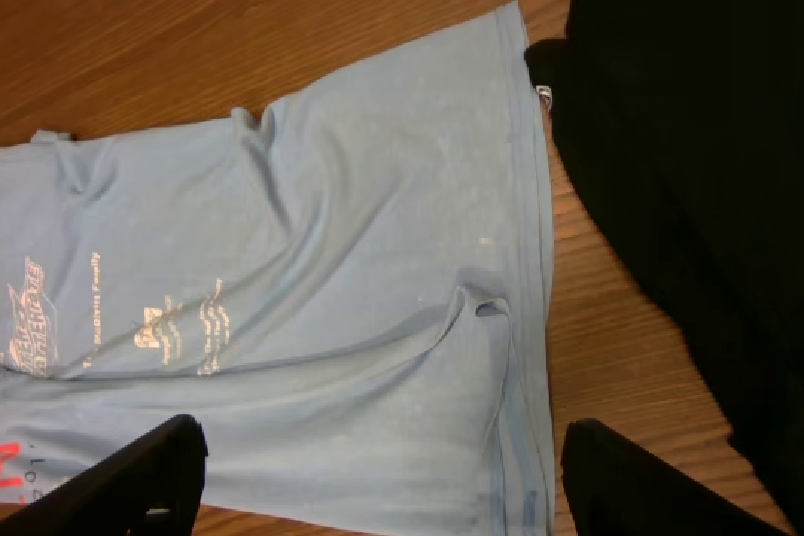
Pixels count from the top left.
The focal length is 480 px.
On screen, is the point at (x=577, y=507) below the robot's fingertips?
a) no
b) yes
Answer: b
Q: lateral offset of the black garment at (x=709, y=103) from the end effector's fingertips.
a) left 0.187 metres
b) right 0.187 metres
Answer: b
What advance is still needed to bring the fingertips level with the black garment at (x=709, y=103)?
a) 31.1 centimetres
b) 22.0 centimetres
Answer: b
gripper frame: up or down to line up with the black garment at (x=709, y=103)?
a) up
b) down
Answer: a
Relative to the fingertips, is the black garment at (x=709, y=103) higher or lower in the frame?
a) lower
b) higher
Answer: b
